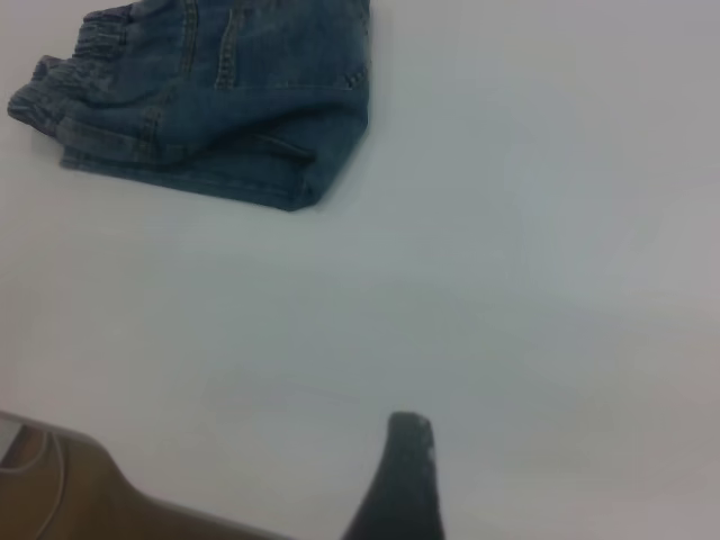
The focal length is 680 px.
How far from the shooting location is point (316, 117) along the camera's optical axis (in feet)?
1.813

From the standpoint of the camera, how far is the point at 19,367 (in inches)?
18.94

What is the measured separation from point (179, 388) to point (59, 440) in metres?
0.082

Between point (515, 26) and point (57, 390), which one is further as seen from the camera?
point (515, 26)

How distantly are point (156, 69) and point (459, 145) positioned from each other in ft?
0.871

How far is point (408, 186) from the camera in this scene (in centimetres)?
54.6

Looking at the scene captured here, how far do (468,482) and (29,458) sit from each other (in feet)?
0.919

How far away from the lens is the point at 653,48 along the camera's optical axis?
608 mm

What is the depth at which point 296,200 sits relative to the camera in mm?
534

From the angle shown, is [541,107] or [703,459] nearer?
[703,459]

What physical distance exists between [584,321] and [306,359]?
7.57 inches

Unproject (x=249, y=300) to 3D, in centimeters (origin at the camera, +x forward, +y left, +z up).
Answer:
(49.9, 7.6, -1.8)

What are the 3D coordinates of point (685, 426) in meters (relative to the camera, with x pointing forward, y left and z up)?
(0.427, -0.205, -0.093)

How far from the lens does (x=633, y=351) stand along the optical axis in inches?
17.96

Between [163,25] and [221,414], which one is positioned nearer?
[221,414]

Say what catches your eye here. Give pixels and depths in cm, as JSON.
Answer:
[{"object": "pants", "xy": [225, 101], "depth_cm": 55.3}]

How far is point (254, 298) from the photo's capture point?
50.0 cm

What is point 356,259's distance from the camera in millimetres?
512
